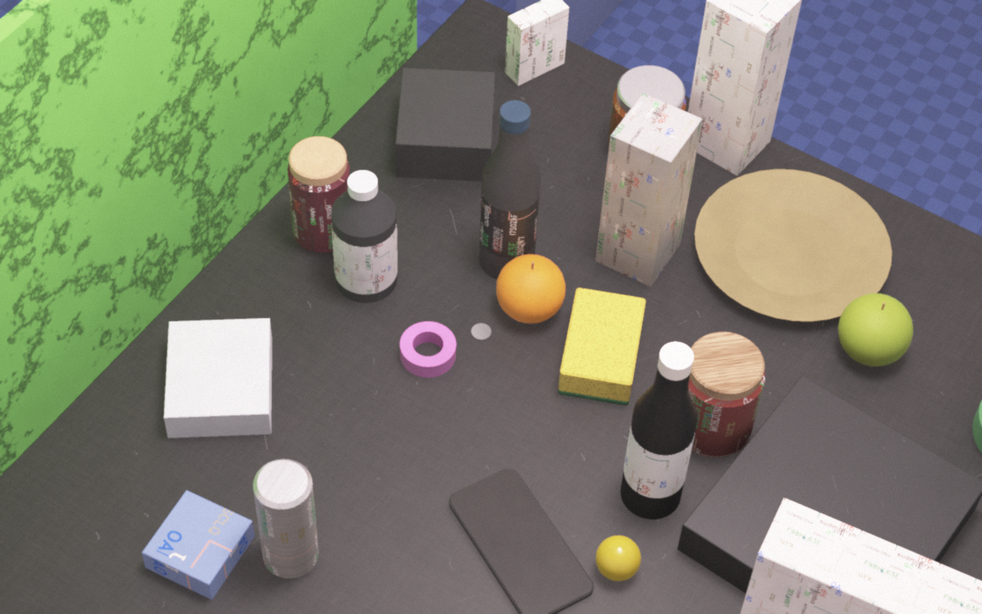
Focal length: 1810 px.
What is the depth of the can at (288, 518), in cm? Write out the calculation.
Real size ~ 5.2 cm
Endpoints: (257, 522), (314, 515)
Size in the image = sqrt((314 - 257)**2 + (522 - 515)**2) = 57 px
Distance from the camera = focal length * real size / size in the image = 1810 * 5.2 / 57 = 165.1 cm
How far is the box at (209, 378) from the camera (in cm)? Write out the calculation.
Real size ~ 10.4 cm
Endpoints: (166, 378), (271, 378)
Size in the image = 271 - 166 = 105 px
Distance from the camera = focal length * real size / size in the image = 1810 * 10.4 / 105 = 179.3 cm
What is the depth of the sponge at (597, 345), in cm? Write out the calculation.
Real size ~ 7.3 cm
Endpoints: (566, 340), (637, 352)
Size in the image = sqrt((637 - 566)**2 + (352 - 340)**2) = 72 px
Distance from the camera = focal length * real size / size in the image = 1810 * 7.3 / 72 = 183.5 cm
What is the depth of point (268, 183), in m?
2.181
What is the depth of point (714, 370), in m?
1.738
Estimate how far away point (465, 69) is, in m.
2.133
